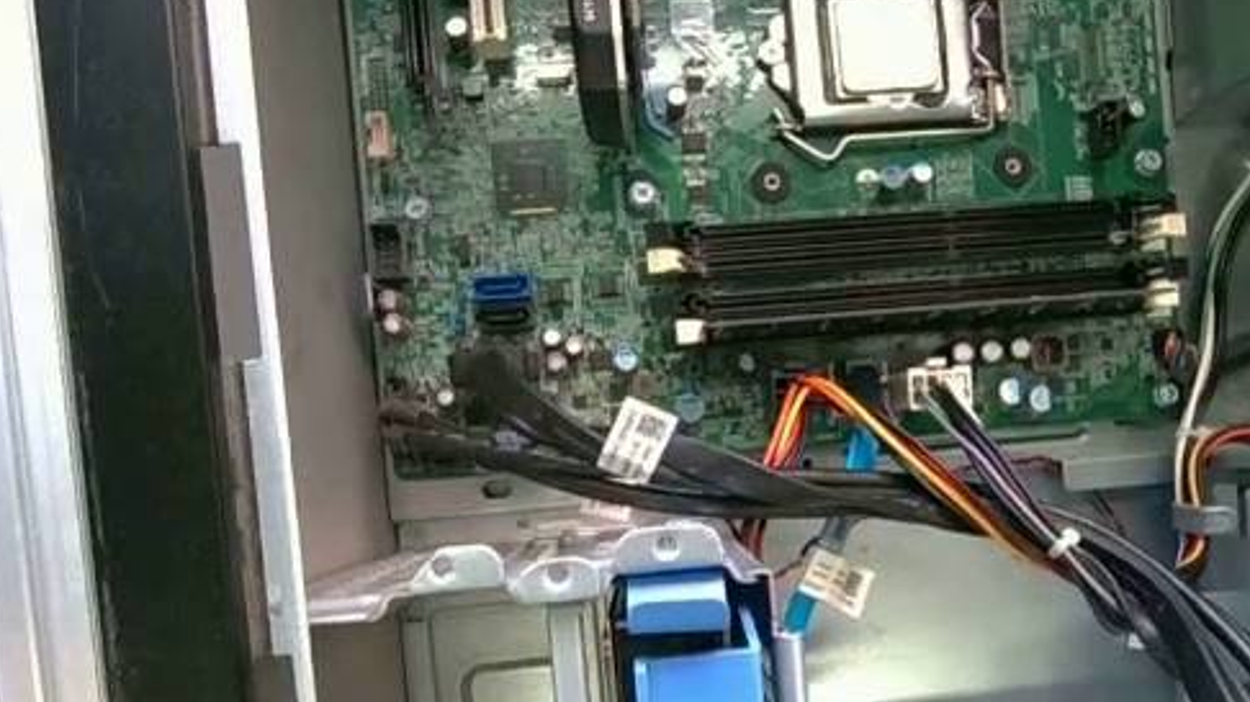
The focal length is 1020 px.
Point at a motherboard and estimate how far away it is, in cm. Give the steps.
Pixel: (718, 129)
Edges: (363, 155), (1163, 155)
Size in the image = 1163 − 363 = 800 px
Actual size ≈ 24.3 cm
Depth = focal length × actual size / size in the image = 1020 × 24.3 / 800 = 31.0 cm
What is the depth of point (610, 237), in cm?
30.3
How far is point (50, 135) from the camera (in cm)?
14.1
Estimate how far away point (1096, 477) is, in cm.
32.4
